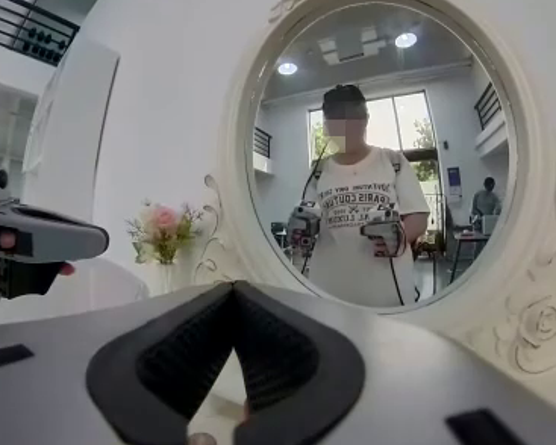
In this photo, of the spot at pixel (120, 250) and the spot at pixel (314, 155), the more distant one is the spot at pixel (120, 250).
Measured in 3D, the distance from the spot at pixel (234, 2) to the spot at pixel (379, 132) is 52.3 centimetres.
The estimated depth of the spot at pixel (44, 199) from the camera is 63.8 centimetres.
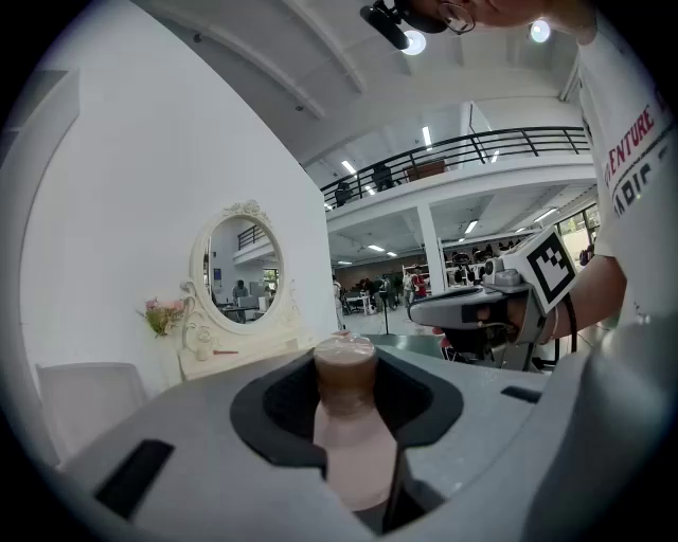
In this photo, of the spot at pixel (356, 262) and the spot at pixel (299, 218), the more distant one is the spot at pixel (356, 262).
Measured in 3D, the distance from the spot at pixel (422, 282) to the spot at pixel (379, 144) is 428.6 centimetres.
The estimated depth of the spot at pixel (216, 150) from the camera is 62.5 centimetres.
